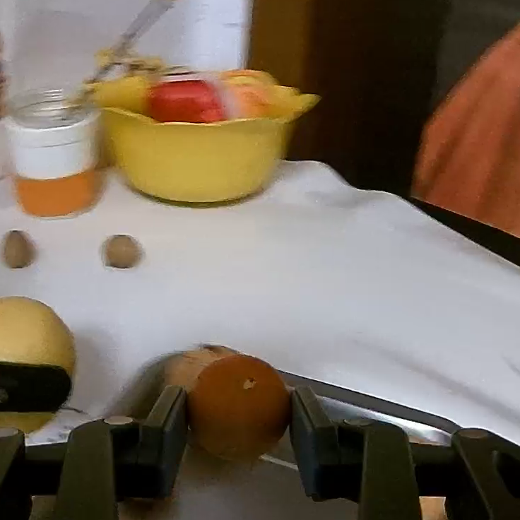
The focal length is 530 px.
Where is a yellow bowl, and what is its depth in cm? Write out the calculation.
Pixel: (226, 160)
Endpoints: (108, 142), (286, 146)
Apparent size = √((286 − 108)² + (146 − 142)²) = 178 px
Real size ≈ 16.8 cm
Depth = focal length × real size ÷ apparent size = 530 × 16.8 ÷ 178 = 50.0 cm
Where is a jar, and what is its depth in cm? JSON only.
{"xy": [54, 135], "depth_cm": 41.7}
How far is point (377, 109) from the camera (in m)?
0.754
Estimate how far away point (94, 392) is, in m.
0.301
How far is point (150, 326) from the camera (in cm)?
35.7
